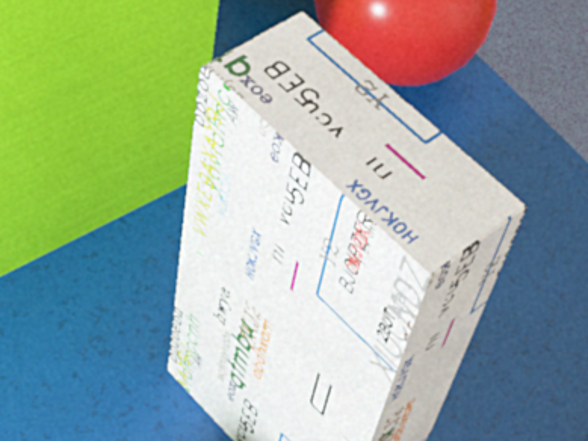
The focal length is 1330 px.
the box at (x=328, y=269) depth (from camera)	386 mm
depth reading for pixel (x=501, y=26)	1987 mm
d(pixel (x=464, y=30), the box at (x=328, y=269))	226 mm
